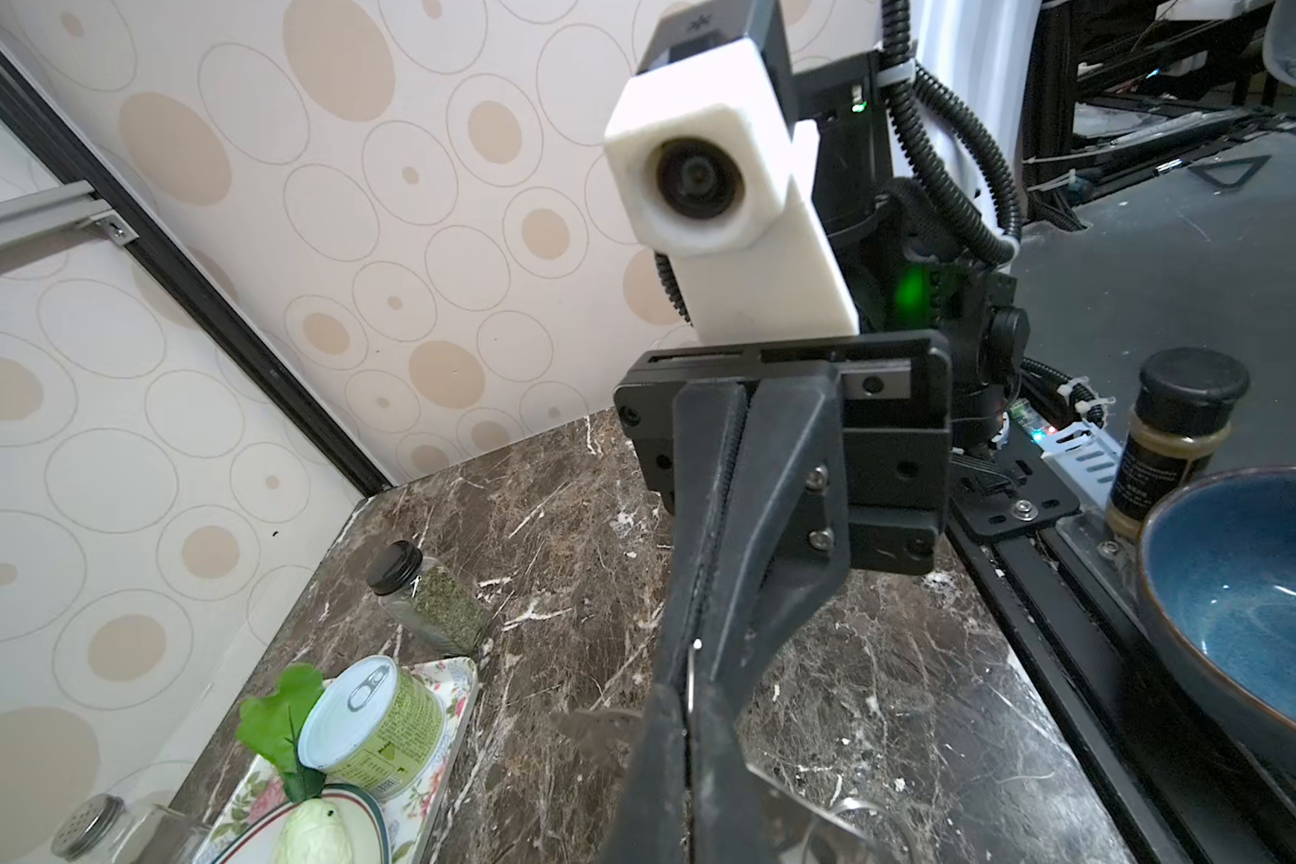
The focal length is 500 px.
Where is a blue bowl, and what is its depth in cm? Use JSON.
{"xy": [1272, 550], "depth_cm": 25.7}
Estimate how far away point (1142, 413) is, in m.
0.27
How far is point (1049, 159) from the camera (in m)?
0.58
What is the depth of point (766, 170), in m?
0.10
